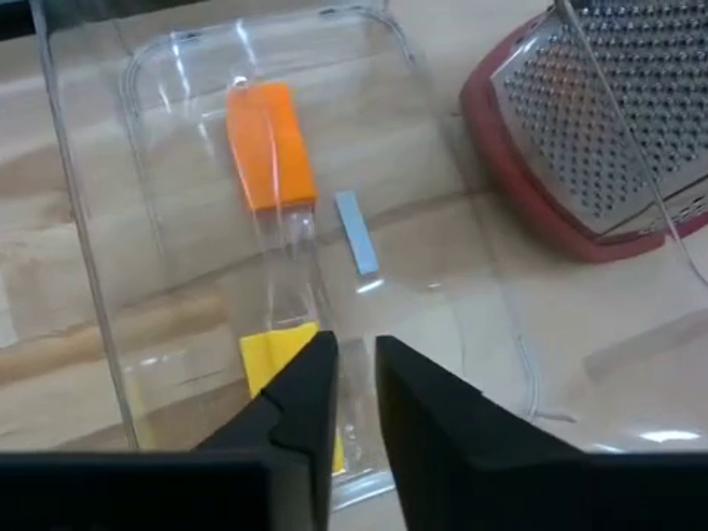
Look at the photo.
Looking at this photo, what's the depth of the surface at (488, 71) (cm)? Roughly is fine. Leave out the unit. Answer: 23
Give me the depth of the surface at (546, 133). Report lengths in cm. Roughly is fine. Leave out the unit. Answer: 21
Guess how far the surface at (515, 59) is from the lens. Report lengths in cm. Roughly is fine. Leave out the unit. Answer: 21
